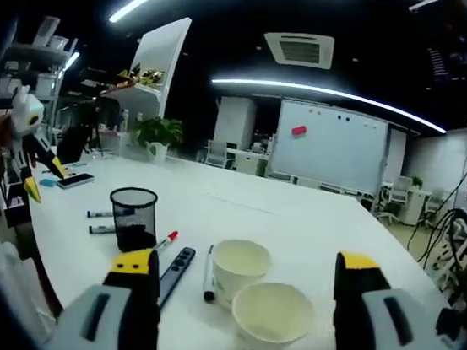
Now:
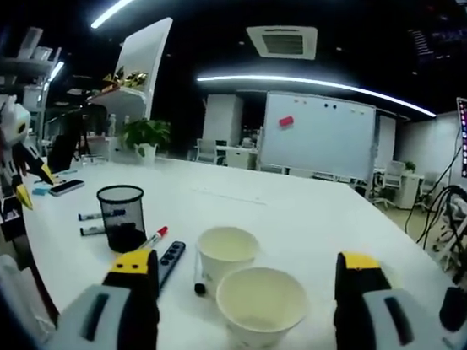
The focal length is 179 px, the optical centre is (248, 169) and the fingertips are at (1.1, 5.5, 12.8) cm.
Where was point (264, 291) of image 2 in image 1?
[274, 304]
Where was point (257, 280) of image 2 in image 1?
[268, 294]
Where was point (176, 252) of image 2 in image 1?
[186, 258]
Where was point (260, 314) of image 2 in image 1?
[269, 325]
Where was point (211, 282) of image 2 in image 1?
[222, 292]
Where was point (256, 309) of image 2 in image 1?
[266, 321]
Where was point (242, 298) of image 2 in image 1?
[253, 310]
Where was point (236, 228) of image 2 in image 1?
[251, 242]
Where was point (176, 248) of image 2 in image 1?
[186, 254]
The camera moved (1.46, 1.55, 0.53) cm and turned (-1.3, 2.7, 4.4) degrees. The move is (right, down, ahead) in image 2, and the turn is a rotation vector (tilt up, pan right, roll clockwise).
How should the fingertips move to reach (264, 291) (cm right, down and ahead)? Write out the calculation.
In image 1: (274, 304)
Lens distortion: too large to triangulate
Depth ≈ 14.0 cm
Right of the camera ≈ 1.5 cm
Down from the camera ≈ 11.7 cm
From the fingertips = (right, down, depth) - fingertips = (1.5, 11.7, 14.0) - (1.1, 5.5, 12.8) = (0.4, 6.2, 1.2) cm
Between the fingers? no
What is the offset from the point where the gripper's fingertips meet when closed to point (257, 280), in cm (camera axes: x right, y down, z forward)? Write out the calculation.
In image 1: (268, 294)
Lens distortion: too large to triangulate
Depth ≈ 14.1 cm
Right of the camera ≈ 0.8 cm
Down from the camera ≈ 10.3 cm
From the fingertips = (right, down, depth) - fingertips = (0.8, 10.3, 14.1) - (1.1, 5.5, 12.8) = (-0.3, 4.8, 1.3) cm
Between the fingers? no
